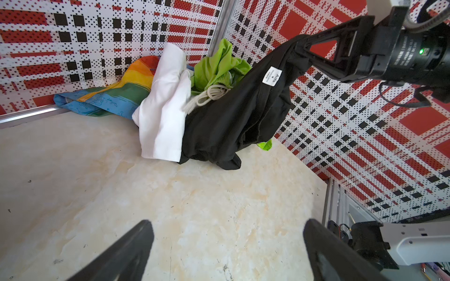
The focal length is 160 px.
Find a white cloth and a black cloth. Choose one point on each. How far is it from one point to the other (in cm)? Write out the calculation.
White cloth: pixel (158, 116), depth ≈ 36.6 cm
Black cloth: pixel (236, 121), depth ≈ 30.5 cm
Gap in the image plane ≈ 17.9 cm
Depth gap = 36.6 − 30.5 = 6.1 cm
Distance = √(gap in the image plane² + depth gap²) = √(17.9² + 6.1²) = 18.9 cm
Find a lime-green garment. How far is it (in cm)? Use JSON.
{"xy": [222, 69], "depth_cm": 34.7}
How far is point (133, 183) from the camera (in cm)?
35.0
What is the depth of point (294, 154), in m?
0.73
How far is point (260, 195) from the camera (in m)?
0.47
